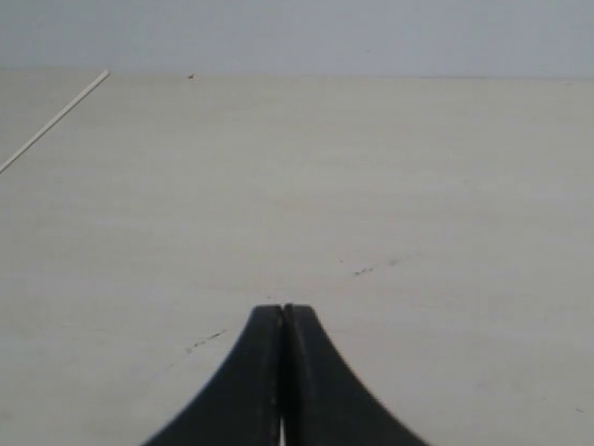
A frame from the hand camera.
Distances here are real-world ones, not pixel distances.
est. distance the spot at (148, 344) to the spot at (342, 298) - 13 cm
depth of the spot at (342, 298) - 36 cm
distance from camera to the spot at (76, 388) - 31 cm
